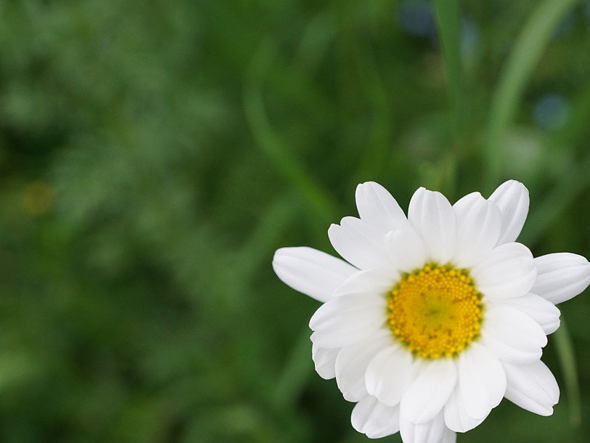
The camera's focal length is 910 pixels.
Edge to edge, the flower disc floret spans 1.3 centimeters.
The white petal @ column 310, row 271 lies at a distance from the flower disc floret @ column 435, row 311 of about 1.9 centimeters.
